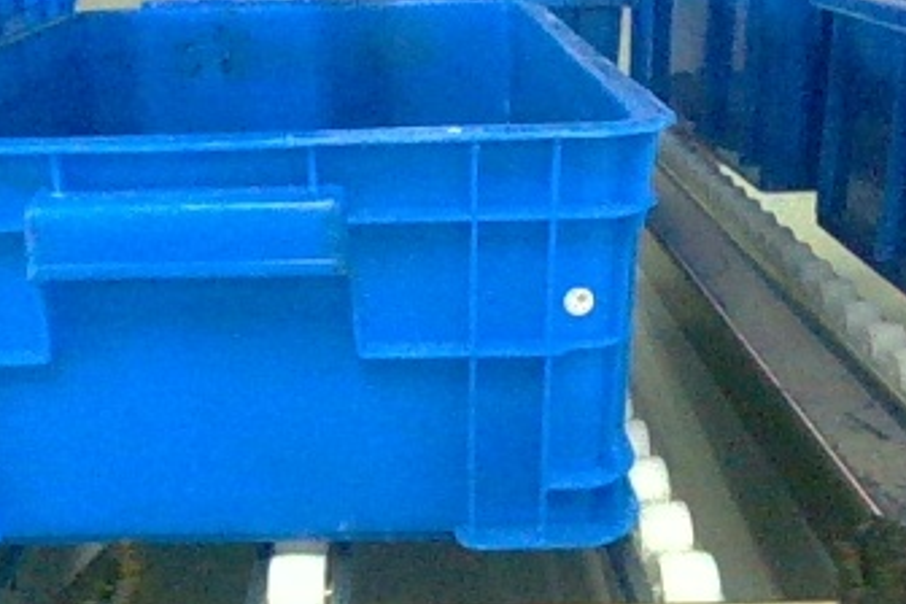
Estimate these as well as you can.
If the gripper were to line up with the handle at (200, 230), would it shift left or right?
Going by the photo, left.
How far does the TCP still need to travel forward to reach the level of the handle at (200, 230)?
23.9 cm in the pointing direction.
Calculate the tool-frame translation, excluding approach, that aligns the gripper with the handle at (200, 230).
Shift 6.9 cm to the left and 7.7 cm down.
